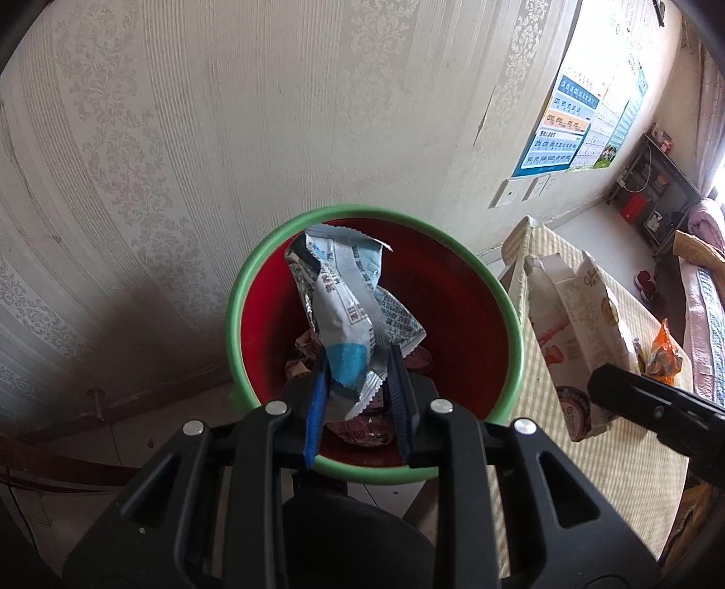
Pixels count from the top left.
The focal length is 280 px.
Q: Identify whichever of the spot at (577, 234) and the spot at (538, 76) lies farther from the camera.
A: The spot at (577, 234).
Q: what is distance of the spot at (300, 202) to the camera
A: 33.1 centimeters.
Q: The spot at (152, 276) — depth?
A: 28.1 centimeters.
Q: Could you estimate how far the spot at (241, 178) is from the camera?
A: 26.2 centimeters.
